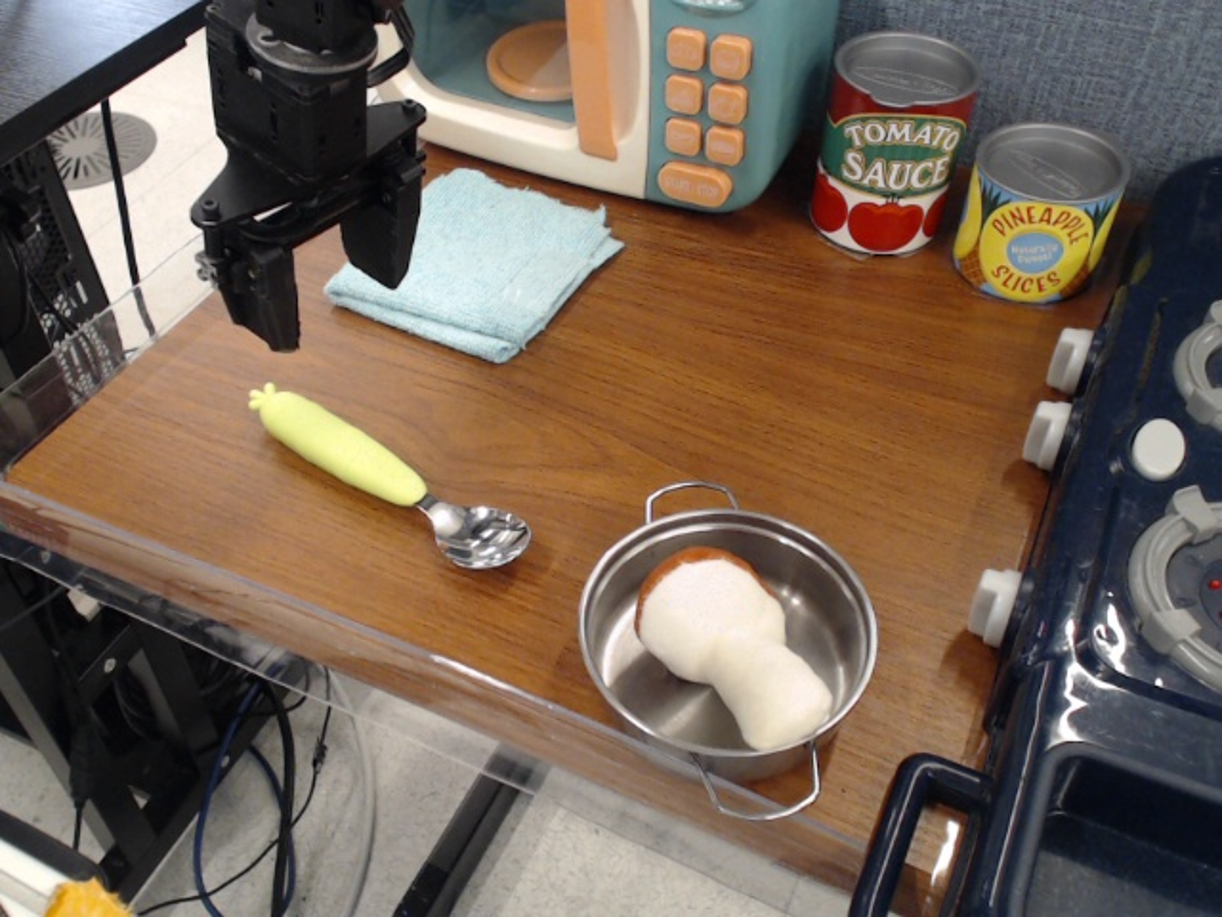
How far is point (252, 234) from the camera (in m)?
0.383
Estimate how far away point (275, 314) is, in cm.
40.2
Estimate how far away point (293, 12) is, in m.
0.349
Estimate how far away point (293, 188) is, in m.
0.384
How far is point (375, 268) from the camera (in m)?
0.457
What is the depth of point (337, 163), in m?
0.390
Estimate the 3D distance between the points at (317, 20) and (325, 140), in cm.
4.2
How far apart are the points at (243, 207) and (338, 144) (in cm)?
3.9
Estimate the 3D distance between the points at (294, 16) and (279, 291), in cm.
9.1
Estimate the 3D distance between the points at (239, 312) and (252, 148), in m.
0.061
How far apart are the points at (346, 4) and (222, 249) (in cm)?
8.8
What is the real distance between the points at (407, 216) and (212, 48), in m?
0.091
